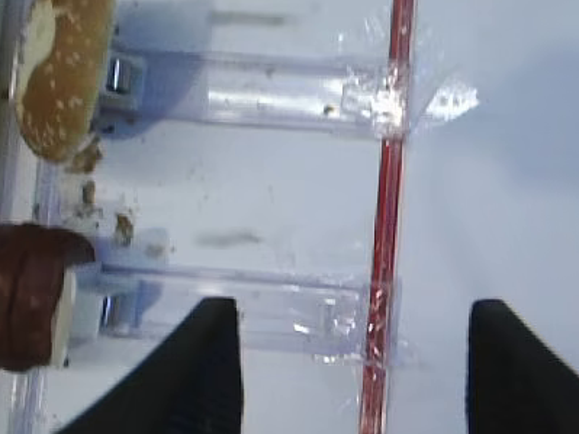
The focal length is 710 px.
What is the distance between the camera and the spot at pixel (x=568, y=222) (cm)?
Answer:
32.2 cm.
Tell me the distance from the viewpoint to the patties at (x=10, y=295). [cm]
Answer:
30.1 cm.
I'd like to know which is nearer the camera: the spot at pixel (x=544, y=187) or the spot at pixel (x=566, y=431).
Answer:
The spot at pixel (x=566, y=431).
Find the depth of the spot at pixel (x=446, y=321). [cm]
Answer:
33.2 cm.
